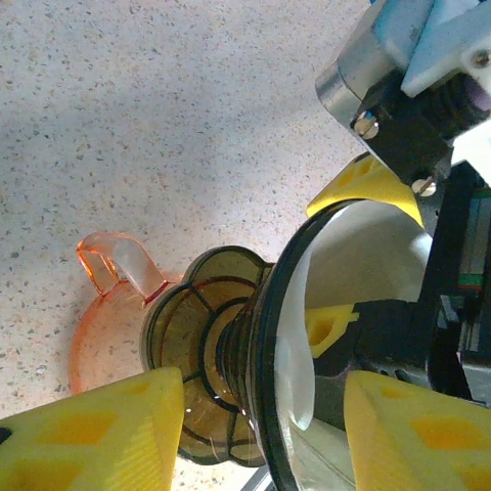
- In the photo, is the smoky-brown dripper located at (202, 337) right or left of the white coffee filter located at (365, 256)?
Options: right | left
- left
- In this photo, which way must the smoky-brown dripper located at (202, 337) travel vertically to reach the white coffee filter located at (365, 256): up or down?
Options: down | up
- up
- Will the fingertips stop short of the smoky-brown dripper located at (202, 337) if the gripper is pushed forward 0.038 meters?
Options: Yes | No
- Yes
